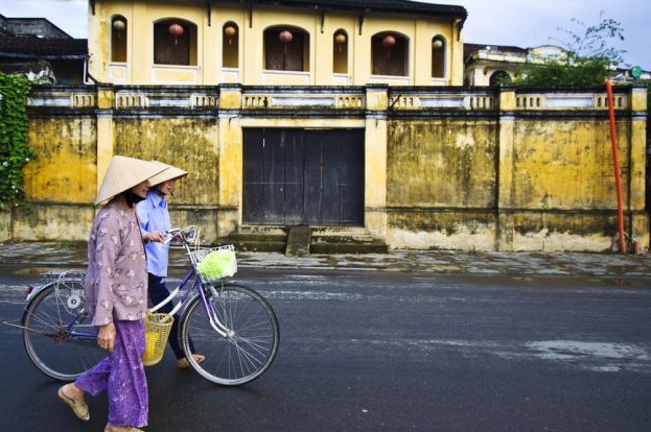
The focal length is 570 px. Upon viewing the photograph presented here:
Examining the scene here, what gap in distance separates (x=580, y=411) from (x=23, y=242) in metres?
14.6

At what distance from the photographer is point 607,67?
1965 centimetres

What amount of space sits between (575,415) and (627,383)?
3.22ft

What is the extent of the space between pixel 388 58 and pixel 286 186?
29.1 feet

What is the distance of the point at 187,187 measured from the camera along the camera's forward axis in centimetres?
1494

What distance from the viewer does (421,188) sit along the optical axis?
1466 centimetres

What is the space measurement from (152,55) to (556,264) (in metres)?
15.1

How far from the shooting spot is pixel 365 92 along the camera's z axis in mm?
14609

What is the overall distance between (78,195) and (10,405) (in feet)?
39.2

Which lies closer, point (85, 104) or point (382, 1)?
point (85, 104)

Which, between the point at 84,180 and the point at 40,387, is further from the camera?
the point at 84,180

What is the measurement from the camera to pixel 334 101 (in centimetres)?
1478

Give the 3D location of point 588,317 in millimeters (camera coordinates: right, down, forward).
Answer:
(3301, 1277, 7114)

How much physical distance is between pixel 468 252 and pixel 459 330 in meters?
8.24

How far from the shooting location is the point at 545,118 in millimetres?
14340

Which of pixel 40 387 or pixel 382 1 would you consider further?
pixel 382 1

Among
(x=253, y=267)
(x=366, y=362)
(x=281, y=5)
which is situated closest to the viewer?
(x=366, y=362)

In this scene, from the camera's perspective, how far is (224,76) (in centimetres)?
2028

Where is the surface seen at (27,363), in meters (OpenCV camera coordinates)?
(-2.64, 1.31, 5.02)

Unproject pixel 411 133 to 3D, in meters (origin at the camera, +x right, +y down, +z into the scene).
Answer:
(2.22, -2.16, 14.66)

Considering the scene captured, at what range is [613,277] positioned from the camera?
10.9m

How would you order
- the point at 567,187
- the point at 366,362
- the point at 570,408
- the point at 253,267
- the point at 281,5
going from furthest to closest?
the point at 281,5, the point at 567,187, the point at 253,267, the point at 366,362, the point at 570,408

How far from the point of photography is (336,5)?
2014 cm
